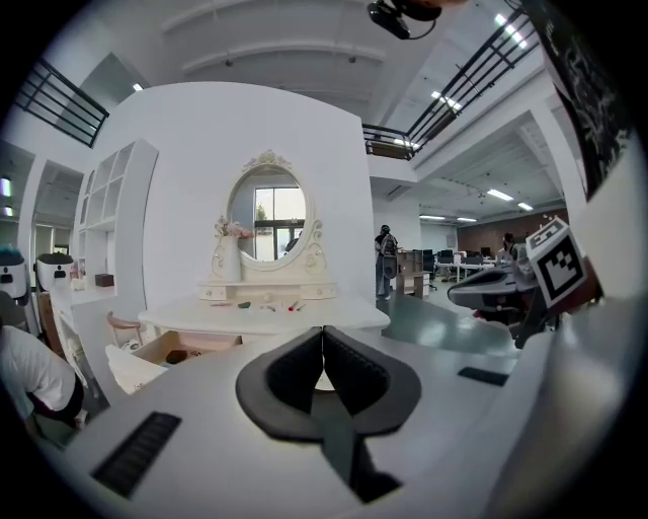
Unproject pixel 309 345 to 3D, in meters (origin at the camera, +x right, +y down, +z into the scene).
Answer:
(-0.008, 0.057, 0.089)

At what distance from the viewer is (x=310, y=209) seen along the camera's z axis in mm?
838

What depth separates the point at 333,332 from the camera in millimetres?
95

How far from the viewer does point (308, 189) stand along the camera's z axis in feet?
2.751

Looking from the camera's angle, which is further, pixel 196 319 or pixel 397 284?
pixel 397 284

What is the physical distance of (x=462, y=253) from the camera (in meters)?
4.511

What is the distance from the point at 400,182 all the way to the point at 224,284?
3.510 metres

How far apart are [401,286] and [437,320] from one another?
1837mm

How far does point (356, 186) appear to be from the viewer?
911 mm

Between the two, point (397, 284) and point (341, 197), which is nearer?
point (341, 197)

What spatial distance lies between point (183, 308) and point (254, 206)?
65.2 centimetres

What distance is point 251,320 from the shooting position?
18.60 inches

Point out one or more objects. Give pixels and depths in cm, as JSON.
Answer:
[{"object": "distant table", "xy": [334, 315], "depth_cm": 52.1}]

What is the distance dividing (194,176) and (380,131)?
3.683 metres

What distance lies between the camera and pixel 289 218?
2.820ft

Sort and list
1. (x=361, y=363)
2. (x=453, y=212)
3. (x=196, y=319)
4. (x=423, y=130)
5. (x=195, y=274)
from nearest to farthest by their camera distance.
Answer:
(x=361, y=363)
(x=196, y=319)
(x=195, y=274)
(x=423, y=130)
(x=453, y=212)

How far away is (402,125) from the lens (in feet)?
8.775

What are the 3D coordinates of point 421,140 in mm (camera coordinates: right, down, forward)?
(2181, -2551, 2536)
